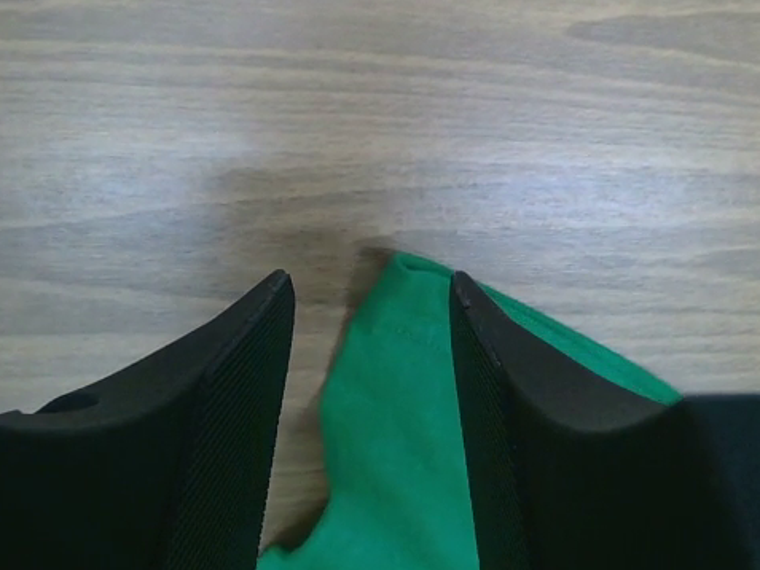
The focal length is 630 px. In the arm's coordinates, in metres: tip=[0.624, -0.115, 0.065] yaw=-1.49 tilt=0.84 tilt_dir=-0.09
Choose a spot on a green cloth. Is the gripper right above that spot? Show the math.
Green cloth: pixel (395, 523)
Spot straight below the gripper: (350, 262)
Gap right in the image ≈ 0.013 m
Gap up in the image ≈ -0.081 m
Image right, in the arm's axes = (cos(yaw), sin(yaw)) = (cos(-1.49), sin(-1.49)) = (0.081, -0.997)
Image up, in the arm's axes = (-sin(yaw), cos(yaw)) = (0.997, 0.081)
Move = gap right * image right + gap up * image up = 0.013 * (0.081, -0.997) + (-0.081) * (0.997, 0.081) = (-0.080, -0.020) m
Goal = tip + move = (0.624, -0.115) + (-0.080, -0.020) = (0.544, -0.135) m
Distance to move = sqrt((-0.080)^2 + (-0.020)^2) = 0.082 m
Lined up (within 0.02 m)? 0.082 >= 0.02, so no
